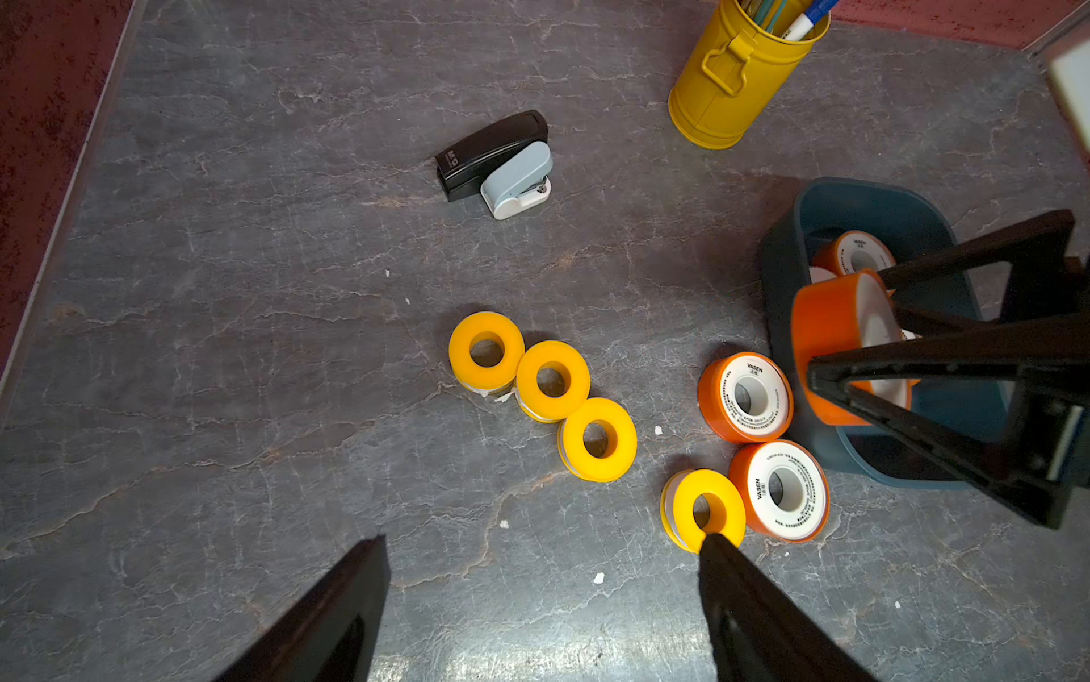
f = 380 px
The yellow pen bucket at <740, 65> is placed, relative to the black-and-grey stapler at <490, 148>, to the right in this shot.
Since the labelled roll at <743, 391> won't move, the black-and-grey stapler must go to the right in the image to meet it.
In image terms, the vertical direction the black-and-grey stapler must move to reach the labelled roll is down.
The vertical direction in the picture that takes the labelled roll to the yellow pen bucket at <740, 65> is up.
